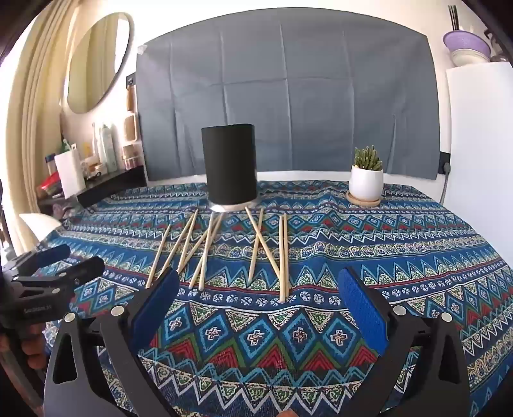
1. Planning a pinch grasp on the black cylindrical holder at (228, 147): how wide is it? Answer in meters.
0.097 meters
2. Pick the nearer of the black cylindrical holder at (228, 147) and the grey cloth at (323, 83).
the black cylindrical holder
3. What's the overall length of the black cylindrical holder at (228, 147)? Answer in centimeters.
15.9 centimeters
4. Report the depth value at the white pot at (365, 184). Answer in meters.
0.349 meters
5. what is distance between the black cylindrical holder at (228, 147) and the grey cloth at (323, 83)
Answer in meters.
0.413 meters
